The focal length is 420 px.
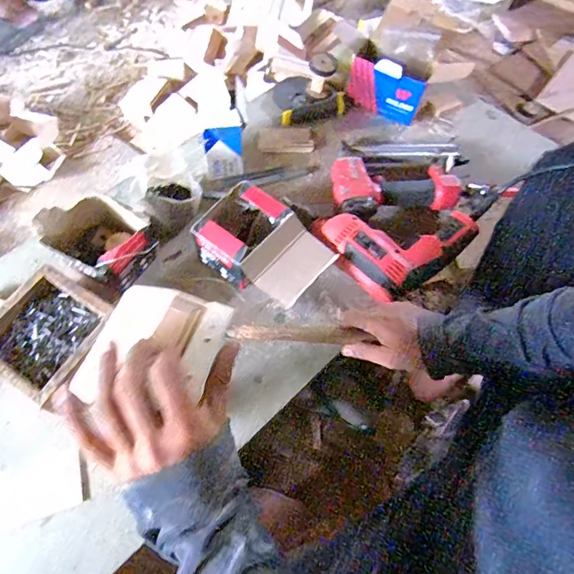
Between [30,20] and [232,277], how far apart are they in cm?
133.3

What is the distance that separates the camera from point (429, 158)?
28.75 inches

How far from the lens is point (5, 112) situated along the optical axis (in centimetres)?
104.5

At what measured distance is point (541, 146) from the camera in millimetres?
789

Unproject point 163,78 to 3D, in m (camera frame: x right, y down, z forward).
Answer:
(-0.317, -0.535, 1.053)

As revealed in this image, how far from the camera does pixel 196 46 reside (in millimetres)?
1155

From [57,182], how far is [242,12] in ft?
2.170

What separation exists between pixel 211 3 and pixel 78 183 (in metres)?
0.605

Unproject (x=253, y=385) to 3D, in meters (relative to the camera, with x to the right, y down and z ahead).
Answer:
(-0.045, 0.132, 0.573)

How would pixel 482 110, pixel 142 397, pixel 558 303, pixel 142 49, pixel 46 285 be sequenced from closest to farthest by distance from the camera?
pixel 142 397
pixel 558 303
pixel 46 285
pixel 482 110
pixel 142 49

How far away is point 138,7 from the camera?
1.344m

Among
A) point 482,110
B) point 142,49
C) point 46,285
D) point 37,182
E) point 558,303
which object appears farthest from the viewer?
point 142,49

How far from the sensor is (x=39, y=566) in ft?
1.563

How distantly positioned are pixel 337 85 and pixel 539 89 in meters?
0.670

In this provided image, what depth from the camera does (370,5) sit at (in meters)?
1.426

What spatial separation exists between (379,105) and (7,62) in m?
1.211

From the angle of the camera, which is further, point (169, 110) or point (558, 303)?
point (169, 110)

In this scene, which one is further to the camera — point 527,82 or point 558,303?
point 527,82

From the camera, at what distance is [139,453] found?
281mm

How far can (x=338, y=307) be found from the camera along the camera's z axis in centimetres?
63.1

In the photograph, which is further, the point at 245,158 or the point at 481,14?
the point at 481,14

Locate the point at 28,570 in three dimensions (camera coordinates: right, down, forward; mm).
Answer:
(-294, 322, 473)

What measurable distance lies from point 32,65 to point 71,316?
1.136 meters
